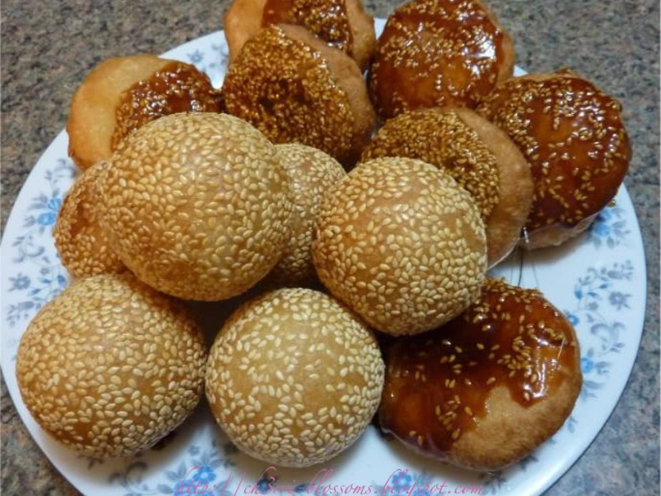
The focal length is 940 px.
Which of the pale sesame ball at column 198, row 205 and the spot at column 570, row 101 is the camera farther from?
Answer:
spot at column 570, row 101
Now determine: the spot at column 462, row 83 or the fried sesame ball at column 483, row 380, which is farther from the camera?
Answer:
spot at column 462, row 83
What is the true 3D distance from the fried sesame ball at column 483, row 380 to the pale sesame ball at column 198, row 205 in cm?
Answer:
10.8
Quick one: depth of the spot at column 276, row 98 in cm?
Answer:
35.0
